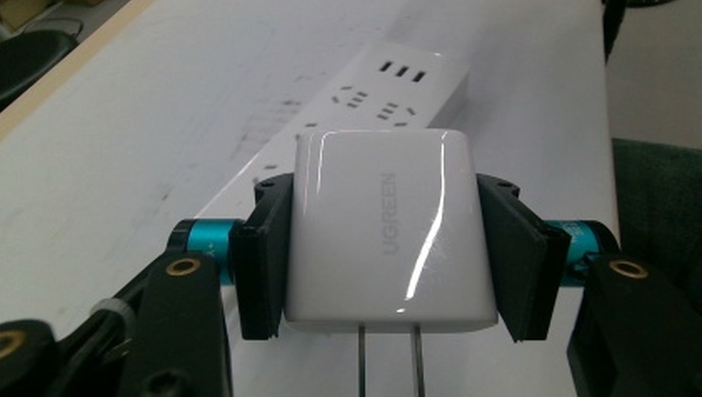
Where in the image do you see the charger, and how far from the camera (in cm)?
[389,231], 8.6 cm

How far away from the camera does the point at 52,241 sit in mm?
261

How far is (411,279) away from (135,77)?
394mm

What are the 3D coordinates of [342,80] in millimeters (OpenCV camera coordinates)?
(-6, -88, 270)

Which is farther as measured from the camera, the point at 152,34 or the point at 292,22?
the point at 152,34

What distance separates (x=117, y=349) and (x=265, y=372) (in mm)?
146

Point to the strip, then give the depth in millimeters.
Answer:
(389, 99), 253 millimeters

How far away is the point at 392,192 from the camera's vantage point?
0.298ft

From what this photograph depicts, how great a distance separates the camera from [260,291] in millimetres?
74

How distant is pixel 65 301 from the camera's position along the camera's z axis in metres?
0.232

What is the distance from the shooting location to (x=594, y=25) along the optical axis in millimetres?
316

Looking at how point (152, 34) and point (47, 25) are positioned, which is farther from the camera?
point (47, 25)

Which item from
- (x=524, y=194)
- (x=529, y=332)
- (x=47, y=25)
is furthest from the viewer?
(x=47, y=25)

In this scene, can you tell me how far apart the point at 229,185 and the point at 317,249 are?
0.160 meters

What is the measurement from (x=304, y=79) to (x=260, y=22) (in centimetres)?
12.1

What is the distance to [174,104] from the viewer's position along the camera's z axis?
332 mm

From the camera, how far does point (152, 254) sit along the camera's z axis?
243mm

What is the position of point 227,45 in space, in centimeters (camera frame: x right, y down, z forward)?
(-12.9, -15.9, 37.6)

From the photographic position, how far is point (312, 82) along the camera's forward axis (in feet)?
1.054
